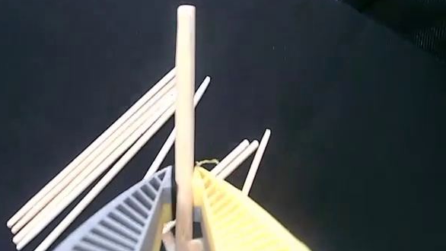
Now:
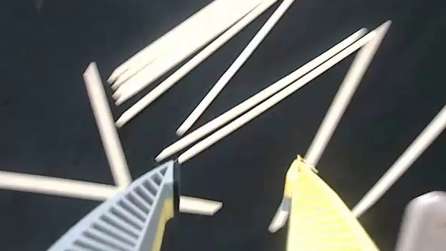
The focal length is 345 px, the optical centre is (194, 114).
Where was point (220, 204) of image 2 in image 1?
out of view
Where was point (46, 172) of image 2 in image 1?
out of view
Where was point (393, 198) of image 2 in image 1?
out of view
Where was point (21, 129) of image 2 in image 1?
out of view
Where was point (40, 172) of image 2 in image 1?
out of view
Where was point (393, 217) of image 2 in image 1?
out of view
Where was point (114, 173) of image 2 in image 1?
out of view
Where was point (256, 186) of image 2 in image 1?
out of view
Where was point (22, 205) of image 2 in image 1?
out of view
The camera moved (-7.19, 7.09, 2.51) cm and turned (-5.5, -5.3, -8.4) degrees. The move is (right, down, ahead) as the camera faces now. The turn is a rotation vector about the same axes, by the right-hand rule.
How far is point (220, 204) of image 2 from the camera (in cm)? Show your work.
In image 1: out of view, so can't triangulate
Estimated depth: about 25.4 cm
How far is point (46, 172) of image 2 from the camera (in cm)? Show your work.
In image 1: out of view, so can't triangulate
Estimated depth: about 25.6 cm
